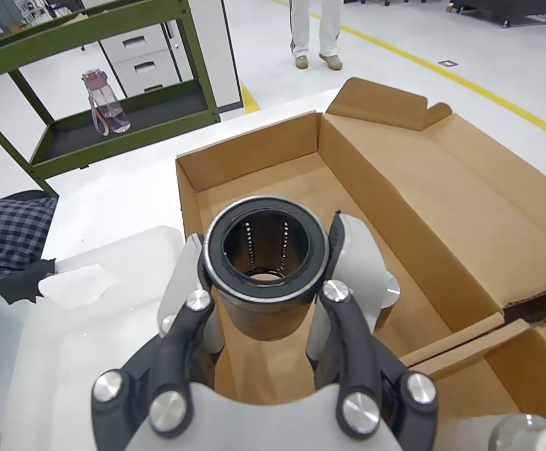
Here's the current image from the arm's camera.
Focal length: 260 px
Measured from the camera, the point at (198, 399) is 0.06 m away.
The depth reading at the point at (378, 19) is 2.89 m.
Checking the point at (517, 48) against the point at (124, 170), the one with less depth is the point at (124, 170).
